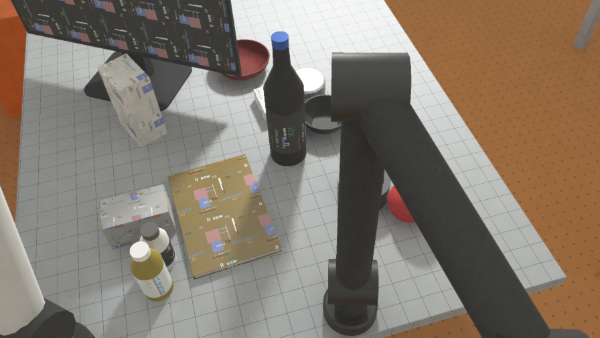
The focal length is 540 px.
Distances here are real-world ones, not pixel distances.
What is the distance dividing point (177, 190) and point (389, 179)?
0.417 meters

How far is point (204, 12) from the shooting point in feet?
3.527

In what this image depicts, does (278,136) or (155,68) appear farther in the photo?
(155,68)

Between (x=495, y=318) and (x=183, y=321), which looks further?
(x=183, y=321)

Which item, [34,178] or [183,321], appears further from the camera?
[34,178]

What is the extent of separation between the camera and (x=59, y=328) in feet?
2.498

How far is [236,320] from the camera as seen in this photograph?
92.2 centimetres

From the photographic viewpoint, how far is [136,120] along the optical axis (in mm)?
1119

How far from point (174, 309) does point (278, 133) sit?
37.5 cm

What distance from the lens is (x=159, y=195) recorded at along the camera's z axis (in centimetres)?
100.7

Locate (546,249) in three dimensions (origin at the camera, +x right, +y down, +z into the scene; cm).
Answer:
(44.9, 14.5, 98.9)

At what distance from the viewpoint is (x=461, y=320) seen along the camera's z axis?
1883 mm

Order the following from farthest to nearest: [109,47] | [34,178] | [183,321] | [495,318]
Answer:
1. [109,47]
2. [34,178]
3. [183,321]
4. [495,318]

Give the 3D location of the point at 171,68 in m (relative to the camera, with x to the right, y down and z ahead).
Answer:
(-0.313, -0.245, 1.322)

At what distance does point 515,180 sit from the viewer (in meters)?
2.256

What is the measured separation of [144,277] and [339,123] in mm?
535

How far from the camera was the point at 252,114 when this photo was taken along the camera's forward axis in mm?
1229

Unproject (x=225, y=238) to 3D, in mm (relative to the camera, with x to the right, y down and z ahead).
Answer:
(-139, 129, 1011)

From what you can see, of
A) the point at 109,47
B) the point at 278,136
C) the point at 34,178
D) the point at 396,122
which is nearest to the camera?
the point at 396,122

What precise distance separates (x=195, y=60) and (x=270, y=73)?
0.929 feet

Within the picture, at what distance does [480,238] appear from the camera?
47.4cm

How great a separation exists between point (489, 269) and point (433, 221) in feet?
0.201

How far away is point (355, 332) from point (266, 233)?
248 millimetres
